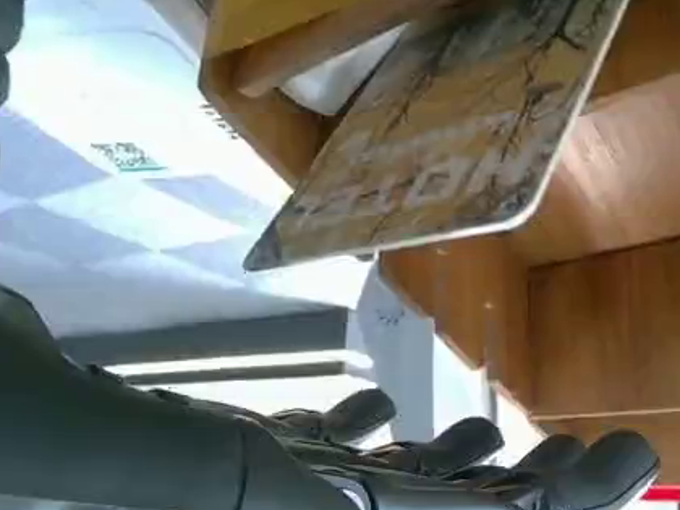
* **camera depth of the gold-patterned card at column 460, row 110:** 10.3 centimetres
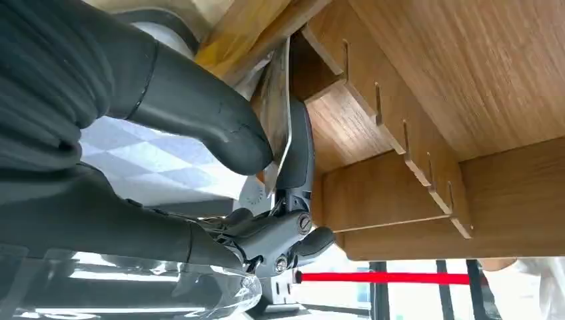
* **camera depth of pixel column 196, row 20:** 19.1 centimetres
